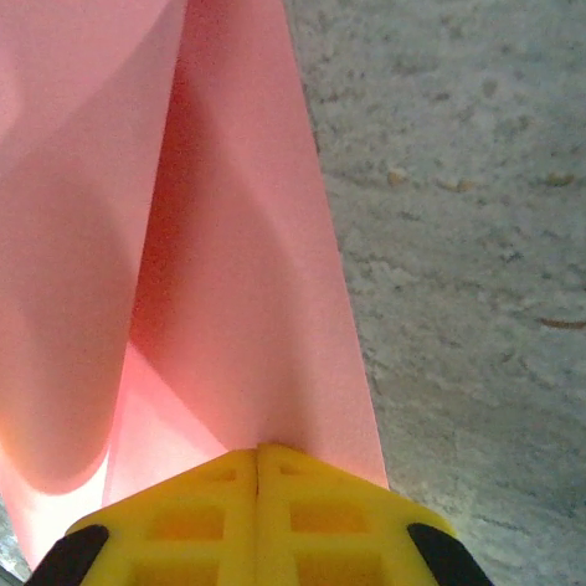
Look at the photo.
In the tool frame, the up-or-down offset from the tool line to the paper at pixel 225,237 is 4.5 cm up.
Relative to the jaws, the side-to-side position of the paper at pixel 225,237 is 0.5 cm left.
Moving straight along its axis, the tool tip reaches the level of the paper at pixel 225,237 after 0.7 cm.
